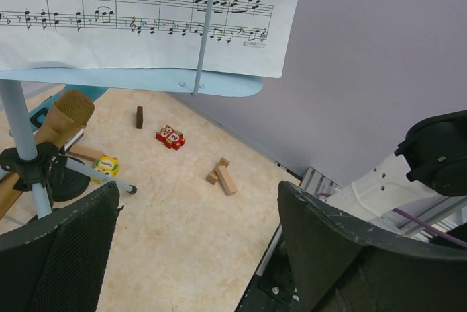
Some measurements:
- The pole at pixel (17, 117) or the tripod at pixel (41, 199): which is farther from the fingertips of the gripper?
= tripod
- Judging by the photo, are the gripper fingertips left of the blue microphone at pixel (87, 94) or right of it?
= right
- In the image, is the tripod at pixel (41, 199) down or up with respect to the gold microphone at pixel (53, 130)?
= down
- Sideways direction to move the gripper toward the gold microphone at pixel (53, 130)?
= left
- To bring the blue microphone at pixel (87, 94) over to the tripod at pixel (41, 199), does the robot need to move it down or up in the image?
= down
